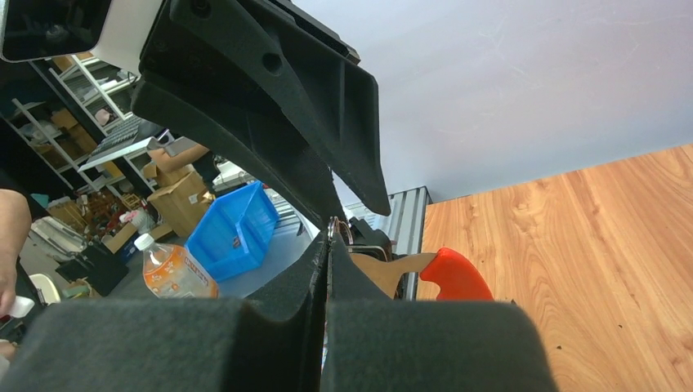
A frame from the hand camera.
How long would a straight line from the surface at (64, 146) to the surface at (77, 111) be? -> 42.1 cm
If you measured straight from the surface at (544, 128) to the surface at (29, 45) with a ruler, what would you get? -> 68.2 cm
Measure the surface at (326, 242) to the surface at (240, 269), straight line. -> 70.8 cm
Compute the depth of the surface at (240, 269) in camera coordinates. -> 78.3 cm
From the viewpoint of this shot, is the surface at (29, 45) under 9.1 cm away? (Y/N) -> N
